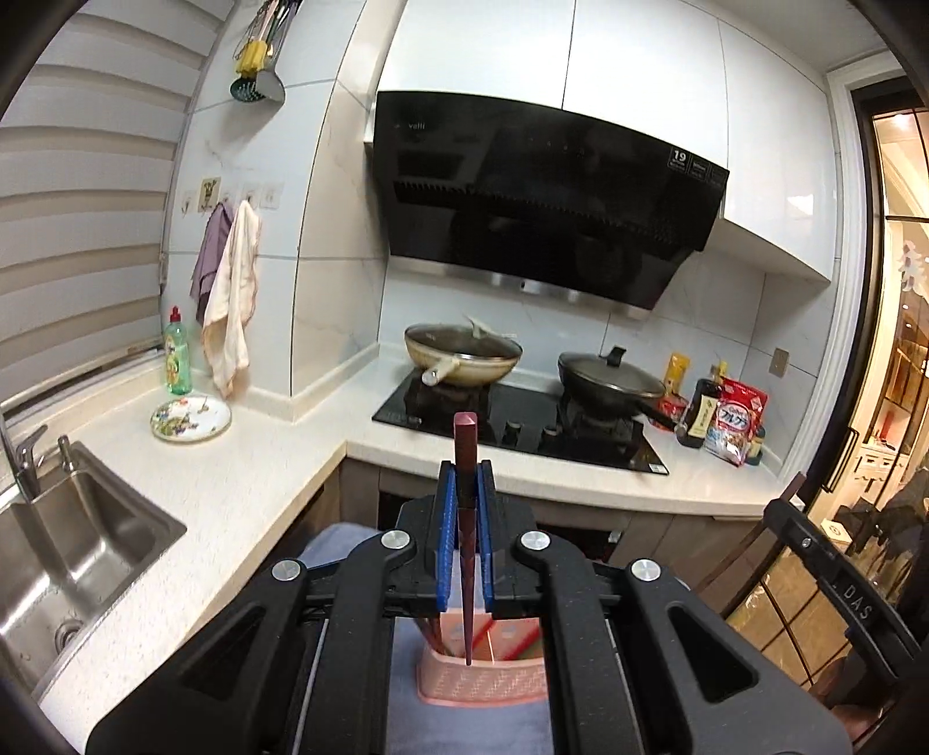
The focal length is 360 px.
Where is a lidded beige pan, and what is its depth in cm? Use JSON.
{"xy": [461, 358], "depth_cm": 84.5}
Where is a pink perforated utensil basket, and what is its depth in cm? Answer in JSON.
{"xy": [482, 680], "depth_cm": 26.2}
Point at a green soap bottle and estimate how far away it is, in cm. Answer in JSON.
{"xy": [176, 360], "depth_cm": 68.1}
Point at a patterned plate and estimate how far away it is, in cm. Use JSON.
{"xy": [191, 417], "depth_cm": 62.2}
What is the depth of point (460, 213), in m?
0.961
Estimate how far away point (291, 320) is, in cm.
67.2
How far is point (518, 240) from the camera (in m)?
1.000
